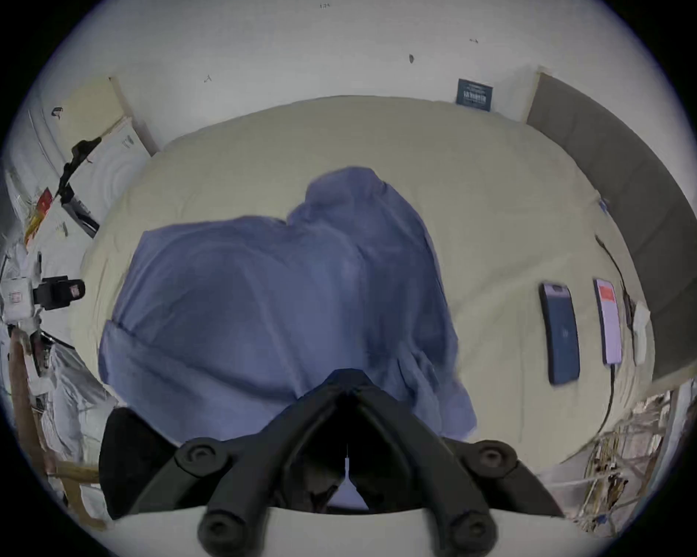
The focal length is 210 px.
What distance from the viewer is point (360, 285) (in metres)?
0.248

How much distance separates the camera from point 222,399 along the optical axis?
0.196m

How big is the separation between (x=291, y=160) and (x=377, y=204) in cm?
24.1

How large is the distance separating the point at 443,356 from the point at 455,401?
0.054 m

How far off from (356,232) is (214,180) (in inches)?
15.56

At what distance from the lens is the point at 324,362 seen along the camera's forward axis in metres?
0.216

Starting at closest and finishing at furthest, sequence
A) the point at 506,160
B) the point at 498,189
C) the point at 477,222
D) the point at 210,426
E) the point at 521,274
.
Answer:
the point at 210,426 < the point at 521,274 < the point at 477,222 < the point at 498,189 < the point at 506,160

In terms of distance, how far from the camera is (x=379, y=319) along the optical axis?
0.754 ft

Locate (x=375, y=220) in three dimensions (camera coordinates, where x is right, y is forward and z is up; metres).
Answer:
(0.039, 0.288, 0.081)

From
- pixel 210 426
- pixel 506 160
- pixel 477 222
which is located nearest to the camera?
pixel 210 426

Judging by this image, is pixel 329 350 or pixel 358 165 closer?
pixel 329 350

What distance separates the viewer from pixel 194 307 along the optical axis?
258mm

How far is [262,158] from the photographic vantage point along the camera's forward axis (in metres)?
0.422

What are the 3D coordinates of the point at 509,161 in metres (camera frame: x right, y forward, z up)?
(0.391, 0.359, 0.287)

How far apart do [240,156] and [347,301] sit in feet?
1.620

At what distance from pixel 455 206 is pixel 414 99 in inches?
27.31

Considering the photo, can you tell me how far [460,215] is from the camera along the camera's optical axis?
292mm

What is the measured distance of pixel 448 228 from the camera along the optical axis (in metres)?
0.283

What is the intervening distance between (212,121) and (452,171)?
4.100ft

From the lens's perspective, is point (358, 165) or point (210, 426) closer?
point (210, 426)

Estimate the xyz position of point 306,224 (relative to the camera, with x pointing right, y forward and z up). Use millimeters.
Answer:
(-62, 298, 79)

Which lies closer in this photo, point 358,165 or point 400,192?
point 400,192

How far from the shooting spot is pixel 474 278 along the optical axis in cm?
24.5
